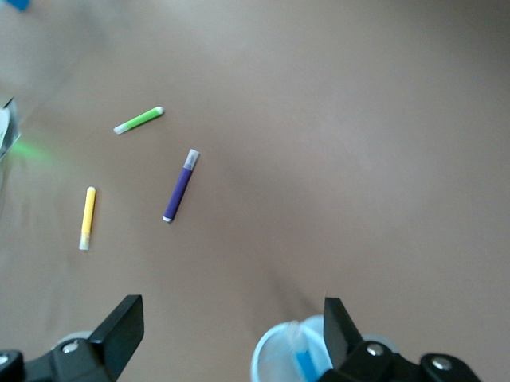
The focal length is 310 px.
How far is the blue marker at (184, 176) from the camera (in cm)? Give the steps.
Real size ≈ 13.1 cm
Endpoints: (166, 221), (195, 151)
Size in the image = √((195 − 166)² + (221 − 151)²) = 76 px
Distance from the camera = focal length × real size ÷ size in the image = 310 × 13.1 ÷ 76 = 53.4 cm
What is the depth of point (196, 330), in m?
0.46
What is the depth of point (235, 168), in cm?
49.4
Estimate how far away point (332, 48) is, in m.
0.46
